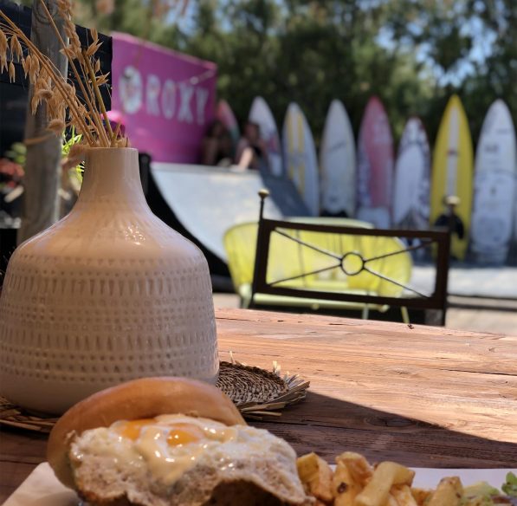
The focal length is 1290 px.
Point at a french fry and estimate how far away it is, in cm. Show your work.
Location: (316, 476)
Opposite edges: (304, 455), (329, 502)
Size in pixels = sqrt((329 - 304)^2 + (502 - 455)^2) = 53 px
Actual size: about 2.8 cm
Distance from the camera = focal length * actual size / size in pixels = 1290 * 2.8 / 53 = 68.2 cm
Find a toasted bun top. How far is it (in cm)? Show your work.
Location: (137, 408)
Opposite edges: (50, 436), (218, 389)
Size in pixels = sqrt((218 - 50)^2 + (436 - 389)^2) = 174 px
Actual size: about 9.4 cm
Distance from the camera = focal length * actual size / size in pixels = 1290 * 9.4 / 174 = 69.7 cm
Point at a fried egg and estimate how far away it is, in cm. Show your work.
Location: (187, 457)
Opposite edges: (71, 450), (294, 465)
Size in pixels = sqrt((294 - 71)^2 + (465 - 450)^2) = 224 px
Actual size: about 11.2 cm
Distance from the camera = focal length * actual size / size in pixels = 1290 * 11.2 / 224 = 64.5 cm
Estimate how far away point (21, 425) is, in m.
0.83
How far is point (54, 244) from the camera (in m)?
0.84
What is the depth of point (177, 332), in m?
0.84
